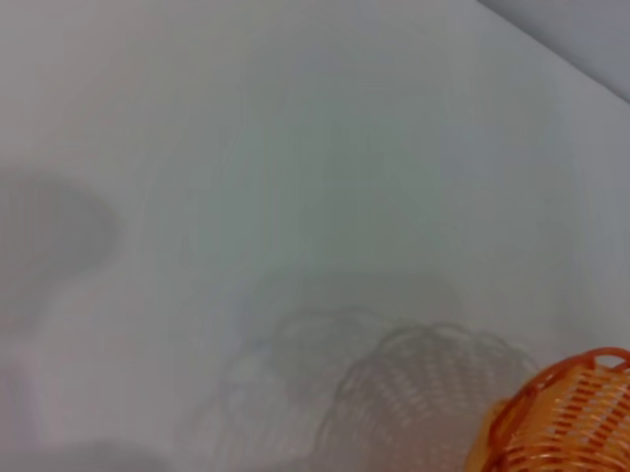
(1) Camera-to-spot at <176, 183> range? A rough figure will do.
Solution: 0.21 metres.
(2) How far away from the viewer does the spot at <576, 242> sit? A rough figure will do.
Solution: 0.37 metres.
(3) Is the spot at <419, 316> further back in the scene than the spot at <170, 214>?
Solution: Yep.
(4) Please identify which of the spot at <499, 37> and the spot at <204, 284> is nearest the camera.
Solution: The spot at <204, 284>.
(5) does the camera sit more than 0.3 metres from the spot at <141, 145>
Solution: Nope.
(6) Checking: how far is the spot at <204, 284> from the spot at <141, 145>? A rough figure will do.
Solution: 0.05 metres.
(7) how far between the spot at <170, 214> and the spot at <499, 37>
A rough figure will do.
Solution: 0.27 metres.
